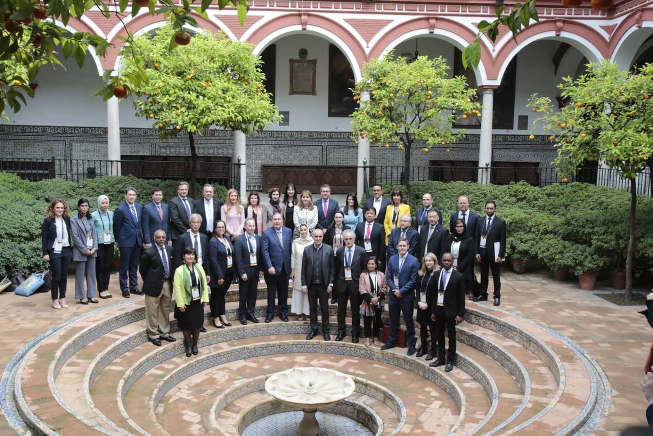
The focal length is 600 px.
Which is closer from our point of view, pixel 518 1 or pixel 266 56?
pixel 518 1

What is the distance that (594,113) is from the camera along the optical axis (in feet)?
30.5

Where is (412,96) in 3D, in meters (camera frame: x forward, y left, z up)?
(12.90, -1.83, 2.58)

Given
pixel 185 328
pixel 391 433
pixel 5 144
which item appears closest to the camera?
pixel 391 433

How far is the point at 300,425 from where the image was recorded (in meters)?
7.17

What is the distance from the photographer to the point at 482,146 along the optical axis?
16984 millimetres

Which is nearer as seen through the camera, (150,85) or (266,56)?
(150,85)

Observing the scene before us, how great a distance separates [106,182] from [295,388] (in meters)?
8.08

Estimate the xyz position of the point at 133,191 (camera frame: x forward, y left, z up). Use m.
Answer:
(9.16, 2.93, 0.40)

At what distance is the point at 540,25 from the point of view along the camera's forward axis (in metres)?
16.7

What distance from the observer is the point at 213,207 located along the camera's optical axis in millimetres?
9766

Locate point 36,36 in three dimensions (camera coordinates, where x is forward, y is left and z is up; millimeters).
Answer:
(4188, 2011, 1254)

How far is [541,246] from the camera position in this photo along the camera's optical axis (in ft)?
36.1

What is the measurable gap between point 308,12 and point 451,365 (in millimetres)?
11339

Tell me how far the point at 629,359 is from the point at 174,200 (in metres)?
6.72

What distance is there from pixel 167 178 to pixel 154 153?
88.0 inches

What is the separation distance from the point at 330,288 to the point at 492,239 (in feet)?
8.73

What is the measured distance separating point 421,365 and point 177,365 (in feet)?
10.8

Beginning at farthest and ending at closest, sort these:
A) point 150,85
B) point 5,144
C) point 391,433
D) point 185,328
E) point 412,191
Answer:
point 5,144
point 412,191
point 150,85
point 185,328
point 391,433

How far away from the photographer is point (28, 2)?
3646 mm

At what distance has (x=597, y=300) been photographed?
9.84 m

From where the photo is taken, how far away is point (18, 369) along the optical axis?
6516 millimetres

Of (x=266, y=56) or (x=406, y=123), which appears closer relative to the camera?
(x=406, y=123)
